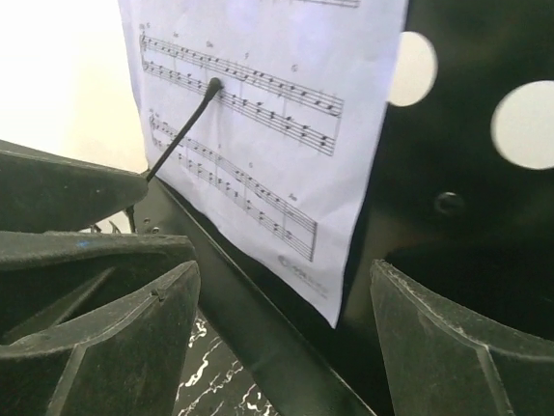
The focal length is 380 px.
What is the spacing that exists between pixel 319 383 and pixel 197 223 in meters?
0.14

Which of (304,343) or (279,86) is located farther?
(304,343)

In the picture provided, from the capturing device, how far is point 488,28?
96 mm

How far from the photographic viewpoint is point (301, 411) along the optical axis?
177 millimetres

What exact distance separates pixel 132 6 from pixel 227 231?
5.97 inches

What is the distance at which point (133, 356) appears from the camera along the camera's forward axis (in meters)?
0.09

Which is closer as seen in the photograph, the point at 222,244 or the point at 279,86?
the point at 279,86

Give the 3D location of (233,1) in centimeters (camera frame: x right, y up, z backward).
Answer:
(-1.9, 9.1, -16.9)

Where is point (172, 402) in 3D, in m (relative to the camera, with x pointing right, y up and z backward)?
(-0.032, -0.061, -0.116)

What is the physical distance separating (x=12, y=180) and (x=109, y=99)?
2.023 feet

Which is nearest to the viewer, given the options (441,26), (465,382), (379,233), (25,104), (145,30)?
(465,382)

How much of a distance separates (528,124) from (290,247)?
11.8 cm

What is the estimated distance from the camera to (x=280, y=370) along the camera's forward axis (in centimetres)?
19.3

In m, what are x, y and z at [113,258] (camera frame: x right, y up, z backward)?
(-0.059, -0.018, -0.136)

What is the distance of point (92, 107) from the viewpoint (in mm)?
690

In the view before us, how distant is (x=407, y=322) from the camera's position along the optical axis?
102 mm

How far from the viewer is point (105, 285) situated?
139 millimetres

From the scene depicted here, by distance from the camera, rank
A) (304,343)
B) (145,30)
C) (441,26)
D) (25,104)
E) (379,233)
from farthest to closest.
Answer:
(25,104) → (145,30) → (304,343) → (379,233) → (441,26)

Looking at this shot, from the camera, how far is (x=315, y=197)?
0.533ft

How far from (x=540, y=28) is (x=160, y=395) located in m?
0.14

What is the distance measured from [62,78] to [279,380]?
63.6 cm

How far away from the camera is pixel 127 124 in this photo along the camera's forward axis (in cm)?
76.8

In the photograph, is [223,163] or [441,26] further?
[223,163]
